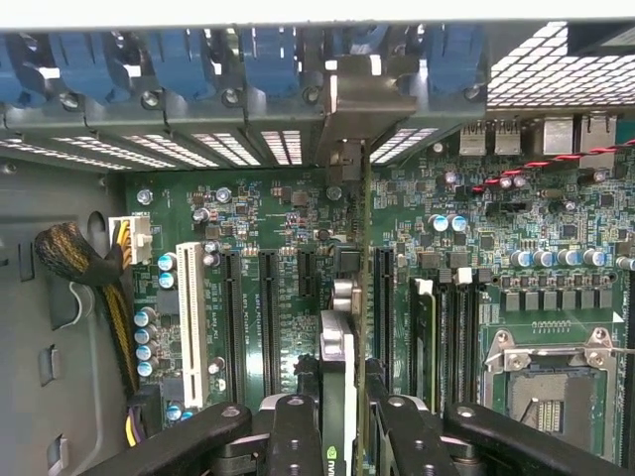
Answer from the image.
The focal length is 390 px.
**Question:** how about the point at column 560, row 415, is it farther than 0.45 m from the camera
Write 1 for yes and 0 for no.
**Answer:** 0

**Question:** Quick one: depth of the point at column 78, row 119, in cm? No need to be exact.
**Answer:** Roughly 10 cm

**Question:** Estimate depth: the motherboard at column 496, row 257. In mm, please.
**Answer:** Roughly 216 mm

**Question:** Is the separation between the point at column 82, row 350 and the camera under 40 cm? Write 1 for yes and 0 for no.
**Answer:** 1

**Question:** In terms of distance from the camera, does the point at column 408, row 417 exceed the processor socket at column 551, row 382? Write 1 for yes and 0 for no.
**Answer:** 0

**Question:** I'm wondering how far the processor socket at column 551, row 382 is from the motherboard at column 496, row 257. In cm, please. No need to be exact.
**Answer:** Roughly 8 cm

